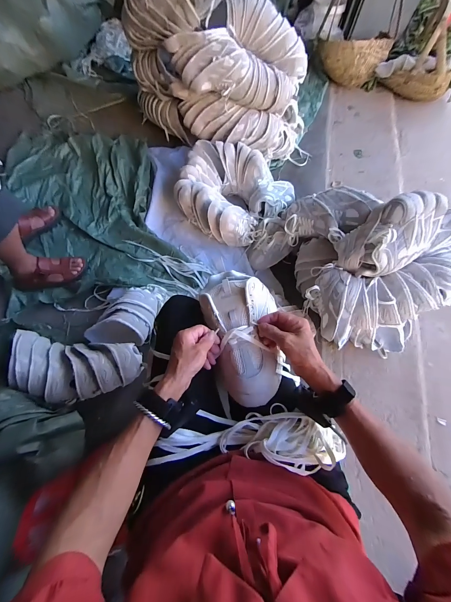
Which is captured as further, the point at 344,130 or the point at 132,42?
the point at 344,130

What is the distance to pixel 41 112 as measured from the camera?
1.852 meters

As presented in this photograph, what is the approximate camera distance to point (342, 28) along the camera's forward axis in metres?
1.754

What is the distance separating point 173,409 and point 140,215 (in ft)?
3.439

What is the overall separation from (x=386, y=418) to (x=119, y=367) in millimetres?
920

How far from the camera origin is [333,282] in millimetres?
757

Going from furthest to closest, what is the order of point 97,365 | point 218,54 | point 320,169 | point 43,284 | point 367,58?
point 367,58, point 320,169, point 43,284, point 218,54, point 97,365

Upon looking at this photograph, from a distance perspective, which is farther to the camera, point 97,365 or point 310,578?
point 97,365

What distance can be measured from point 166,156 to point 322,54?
1.269 m

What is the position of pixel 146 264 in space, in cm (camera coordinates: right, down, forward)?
(-34.8, -16.0, 111.1)

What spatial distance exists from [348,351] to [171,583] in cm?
89.8

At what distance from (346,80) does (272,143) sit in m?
0.922

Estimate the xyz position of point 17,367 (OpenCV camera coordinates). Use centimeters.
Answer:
(-72.2, 23.0, 87.5)

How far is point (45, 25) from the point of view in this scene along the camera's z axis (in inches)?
64.60

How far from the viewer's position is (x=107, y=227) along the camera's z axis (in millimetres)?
1208

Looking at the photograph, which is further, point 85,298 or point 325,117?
point 325,117

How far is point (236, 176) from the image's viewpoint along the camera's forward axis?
1139mm

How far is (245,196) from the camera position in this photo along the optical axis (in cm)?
115.9

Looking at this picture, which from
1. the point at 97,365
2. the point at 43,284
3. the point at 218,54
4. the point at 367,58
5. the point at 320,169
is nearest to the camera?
the point at 97,365

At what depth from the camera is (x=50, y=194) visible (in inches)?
55.82

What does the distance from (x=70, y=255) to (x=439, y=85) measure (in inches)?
89.05

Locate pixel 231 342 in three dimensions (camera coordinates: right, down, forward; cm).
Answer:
(1.0, 7.2, 44.1)

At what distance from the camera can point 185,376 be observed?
1.238 feet
